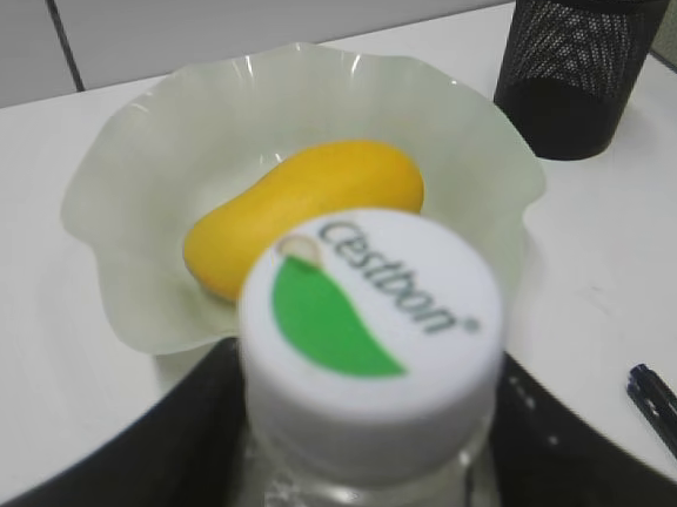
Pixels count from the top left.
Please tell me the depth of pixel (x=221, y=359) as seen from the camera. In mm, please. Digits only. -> 106
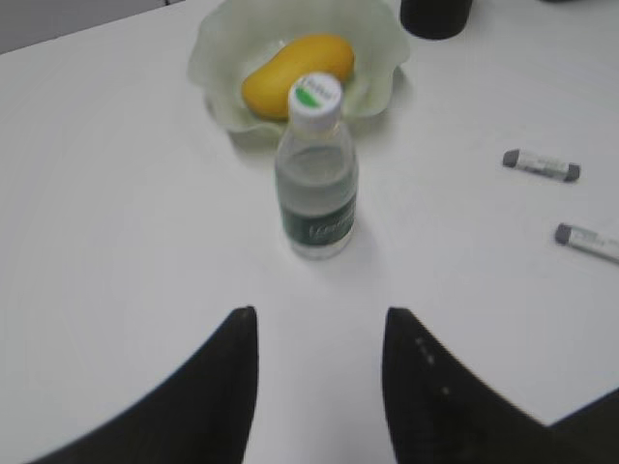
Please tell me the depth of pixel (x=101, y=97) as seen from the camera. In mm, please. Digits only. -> 510
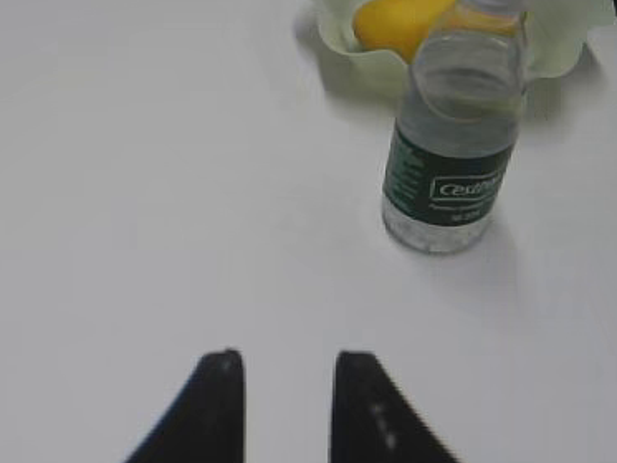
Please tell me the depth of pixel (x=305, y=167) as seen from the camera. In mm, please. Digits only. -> 494
